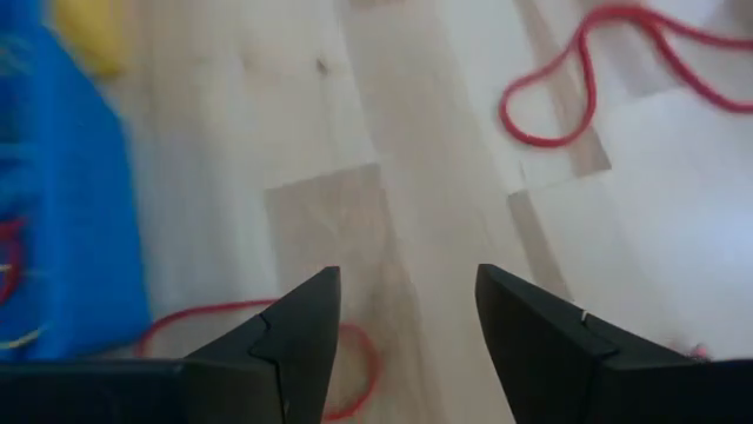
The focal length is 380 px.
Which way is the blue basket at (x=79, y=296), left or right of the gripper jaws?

left

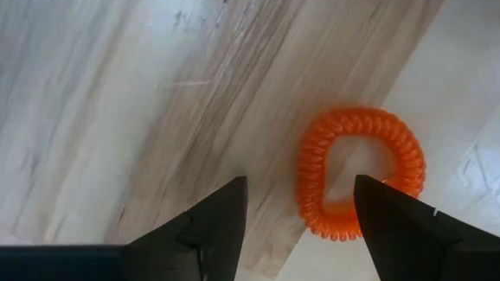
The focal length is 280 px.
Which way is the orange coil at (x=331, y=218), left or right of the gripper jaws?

right

